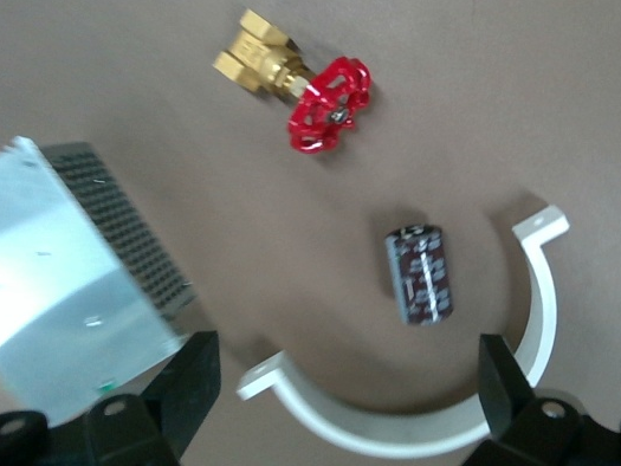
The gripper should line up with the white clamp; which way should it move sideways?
Right

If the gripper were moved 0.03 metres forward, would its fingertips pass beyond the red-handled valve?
No

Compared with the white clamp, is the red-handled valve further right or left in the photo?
Left

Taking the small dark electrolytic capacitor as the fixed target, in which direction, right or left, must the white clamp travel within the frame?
Left

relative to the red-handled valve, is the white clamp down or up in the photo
Down

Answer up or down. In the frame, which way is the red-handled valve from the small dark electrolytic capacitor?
Up

